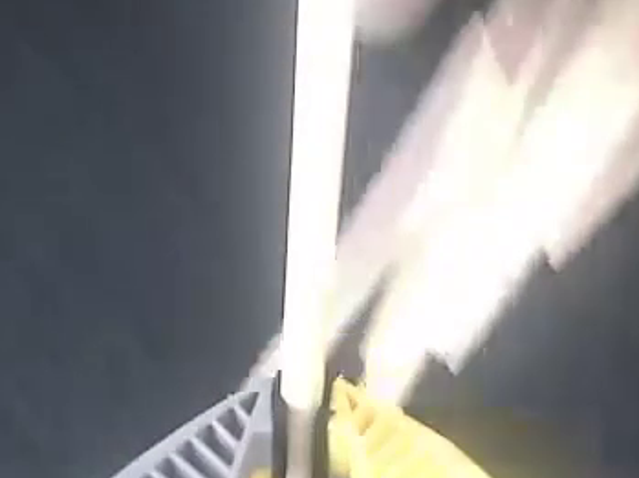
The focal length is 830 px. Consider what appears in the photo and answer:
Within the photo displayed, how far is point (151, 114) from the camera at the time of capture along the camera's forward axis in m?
0.32

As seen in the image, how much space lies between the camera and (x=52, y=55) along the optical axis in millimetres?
332

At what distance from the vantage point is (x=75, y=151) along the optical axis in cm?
32.5

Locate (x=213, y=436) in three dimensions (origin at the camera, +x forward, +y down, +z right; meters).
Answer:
(0.115, 0.027, -0.015)

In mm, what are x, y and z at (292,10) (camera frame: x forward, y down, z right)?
(303, -81, -10)

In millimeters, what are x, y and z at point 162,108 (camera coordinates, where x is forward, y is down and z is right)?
(316, -48, -58)

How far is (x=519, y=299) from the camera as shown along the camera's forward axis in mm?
270

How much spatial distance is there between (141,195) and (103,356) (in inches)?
2.41

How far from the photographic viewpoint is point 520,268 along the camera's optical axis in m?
0.27

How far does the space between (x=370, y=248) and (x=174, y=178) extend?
0.08 meters

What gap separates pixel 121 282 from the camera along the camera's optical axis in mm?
313

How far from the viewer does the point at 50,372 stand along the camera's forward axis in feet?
1.04

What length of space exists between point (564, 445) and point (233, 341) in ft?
0.39

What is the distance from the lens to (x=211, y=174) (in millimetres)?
307

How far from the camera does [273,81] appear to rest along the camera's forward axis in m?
0.30

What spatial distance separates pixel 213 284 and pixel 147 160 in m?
0.05

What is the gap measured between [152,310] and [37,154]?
7.8 cm

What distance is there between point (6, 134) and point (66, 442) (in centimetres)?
12.1
